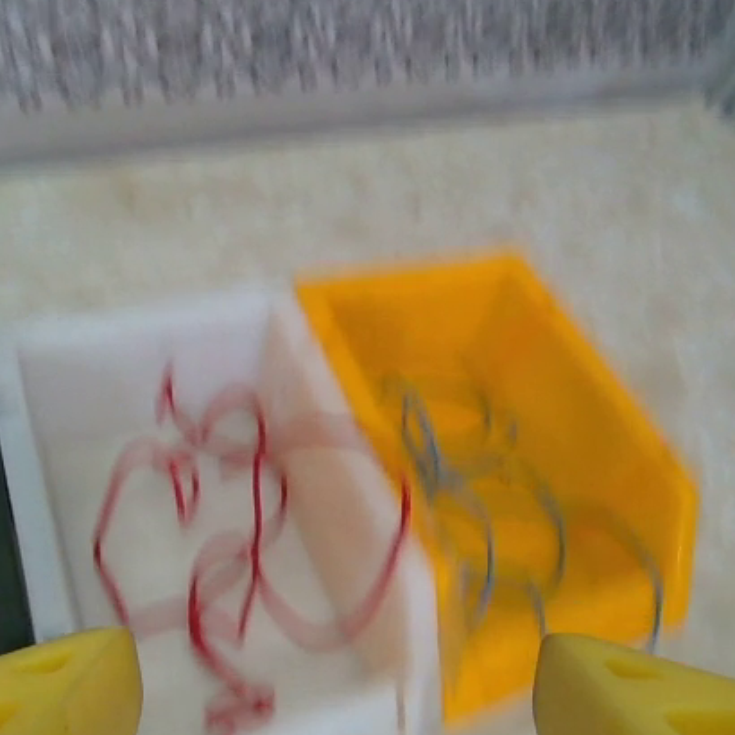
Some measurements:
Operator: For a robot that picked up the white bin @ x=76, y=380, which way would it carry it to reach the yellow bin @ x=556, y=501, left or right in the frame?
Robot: right
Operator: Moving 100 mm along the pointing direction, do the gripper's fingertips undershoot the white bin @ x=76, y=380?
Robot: yes
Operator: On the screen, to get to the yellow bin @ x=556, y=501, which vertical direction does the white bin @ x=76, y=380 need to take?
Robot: down
